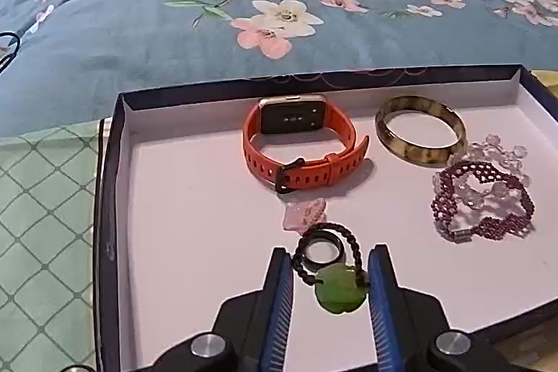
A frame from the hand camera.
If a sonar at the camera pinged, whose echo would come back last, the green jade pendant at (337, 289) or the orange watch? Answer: The orange watch
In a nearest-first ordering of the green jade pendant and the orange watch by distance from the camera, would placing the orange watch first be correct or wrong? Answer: Wrong
